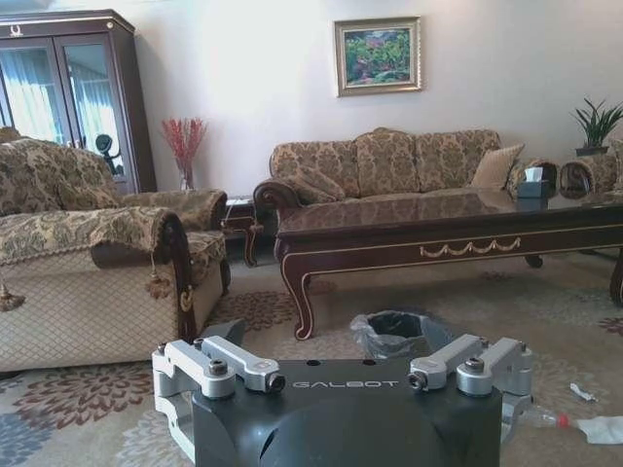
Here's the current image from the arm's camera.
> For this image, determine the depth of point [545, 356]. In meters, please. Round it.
1.4 meters.
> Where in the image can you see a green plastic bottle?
I'd need a view that shows the green plastic bottle, and this one doesn't.
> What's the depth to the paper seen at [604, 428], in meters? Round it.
1.0 meters.
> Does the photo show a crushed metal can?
No.
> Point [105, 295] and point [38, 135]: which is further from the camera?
Point [38, 135].
